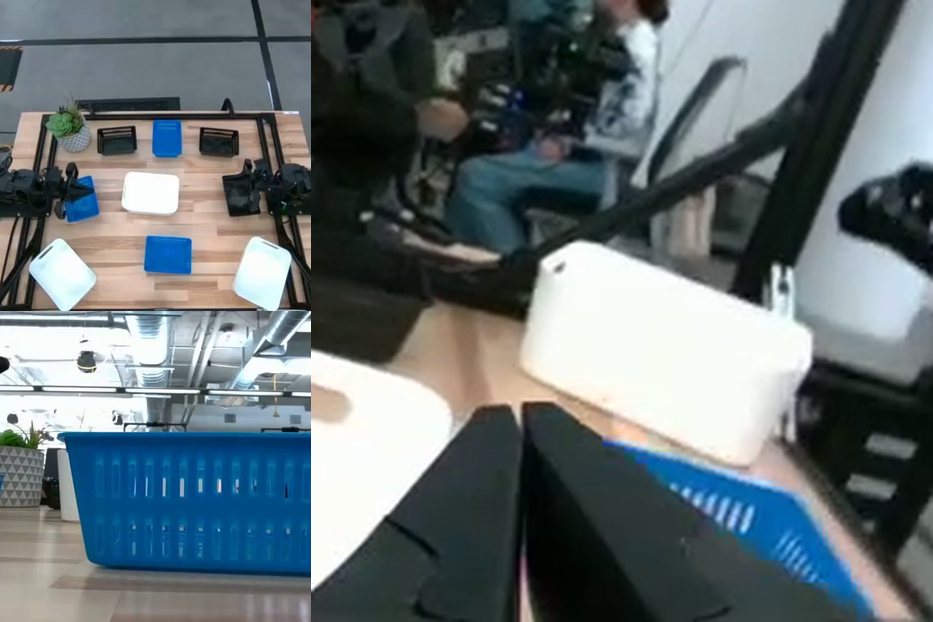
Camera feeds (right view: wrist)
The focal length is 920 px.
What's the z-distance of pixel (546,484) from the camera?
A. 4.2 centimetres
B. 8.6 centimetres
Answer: B. 8.6 centimetres
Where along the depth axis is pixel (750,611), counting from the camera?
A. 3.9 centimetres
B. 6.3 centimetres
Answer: B. 6.3 centimetres
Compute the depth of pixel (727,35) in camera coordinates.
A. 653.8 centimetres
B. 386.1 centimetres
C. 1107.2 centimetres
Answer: B. 386.1 centimetres
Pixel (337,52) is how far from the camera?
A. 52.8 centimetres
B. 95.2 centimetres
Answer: A. 52.8 centimetres
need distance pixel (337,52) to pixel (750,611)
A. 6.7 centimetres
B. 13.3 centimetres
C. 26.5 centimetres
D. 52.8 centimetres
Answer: D. 52.8 centimetres
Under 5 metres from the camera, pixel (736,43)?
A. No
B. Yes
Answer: B. Yes
